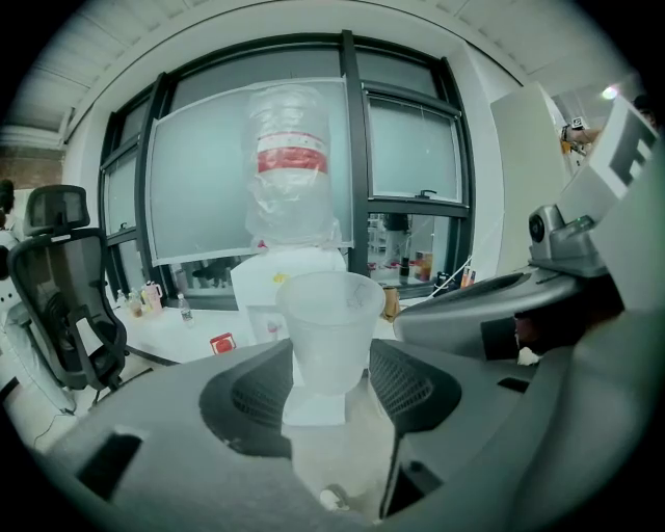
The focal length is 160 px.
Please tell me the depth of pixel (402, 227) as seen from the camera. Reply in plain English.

Around 130 cm.

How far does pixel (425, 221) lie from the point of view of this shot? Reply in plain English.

Approximately 133 cm.

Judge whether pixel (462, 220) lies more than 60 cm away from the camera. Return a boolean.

true

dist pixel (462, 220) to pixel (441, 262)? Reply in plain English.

It comes to 44 cm.

